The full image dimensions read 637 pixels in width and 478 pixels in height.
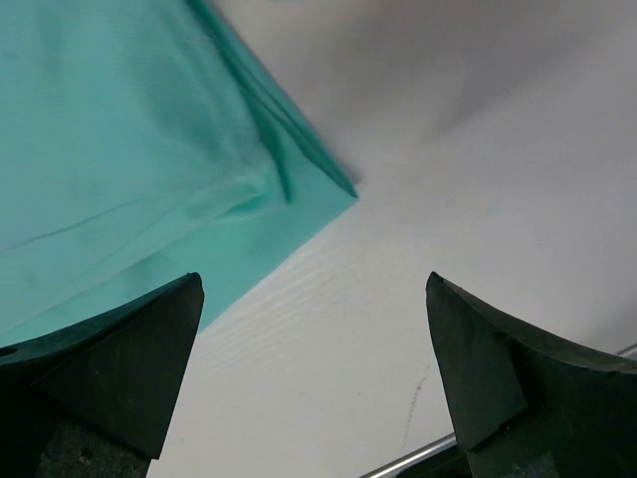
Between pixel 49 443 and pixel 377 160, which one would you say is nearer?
pixel 49 443

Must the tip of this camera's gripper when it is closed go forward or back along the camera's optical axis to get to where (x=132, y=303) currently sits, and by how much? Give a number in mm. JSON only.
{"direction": "back", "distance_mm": 37}

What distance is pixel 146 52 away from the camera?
16.7 centimetres

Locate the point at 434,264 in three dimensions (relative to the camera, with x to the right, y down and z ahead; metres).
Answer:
(0.065, 0.017, 0.236)

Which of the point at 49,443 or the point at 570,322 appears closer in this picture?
the point at 49,443

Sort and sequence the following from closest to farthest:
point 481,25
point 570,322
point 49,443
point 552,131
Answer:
point 49,443 < point 481,25 < point 552,131 < point 570,322

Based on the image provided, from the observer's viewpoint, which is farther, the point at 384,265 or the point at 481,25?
the point at 384,265

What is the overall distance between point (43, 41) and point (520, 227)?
0.832ft

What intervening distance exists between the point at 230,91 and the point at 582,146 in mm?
185

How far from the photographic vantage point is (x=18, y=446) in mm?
65

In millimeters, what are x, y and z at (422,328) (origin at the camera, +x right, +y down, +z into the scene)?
(64, 61, 260)

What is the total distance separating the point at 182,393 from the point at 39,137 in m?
0.181

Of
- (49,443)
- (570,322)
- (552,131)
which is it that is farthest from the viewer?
(570,322)

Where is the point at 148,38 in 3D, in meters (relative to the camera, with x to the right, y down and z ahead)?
(-0.075, -0.084, 0.164)

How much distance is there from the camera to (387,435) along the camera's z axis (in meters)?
0.314

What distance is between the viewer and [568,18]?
177 mm

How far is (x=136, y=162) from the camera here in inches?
7.43

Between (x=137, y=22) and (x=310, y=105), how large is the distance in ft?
0.260

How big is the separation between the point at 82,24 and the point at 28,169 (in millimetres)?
74

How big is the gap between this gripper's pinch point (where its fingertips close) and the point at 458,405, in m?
0.064

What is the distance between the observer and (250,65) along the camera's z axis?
0.173 metres

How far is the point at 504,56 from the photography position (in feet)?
0.598

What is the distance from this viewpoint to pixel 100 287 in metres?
0.220

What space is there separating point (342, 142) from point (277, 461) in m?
0.263

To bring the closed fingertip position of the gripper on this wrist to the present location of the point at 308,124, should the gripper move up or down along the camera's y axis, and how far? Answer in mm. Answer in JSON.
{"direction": "up", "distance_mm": 72}

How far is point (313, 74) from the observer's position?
178 mm

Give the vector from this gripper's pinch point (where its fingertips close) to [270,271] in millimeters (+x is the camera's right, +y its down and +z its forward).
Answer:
(-27, 1, 77)
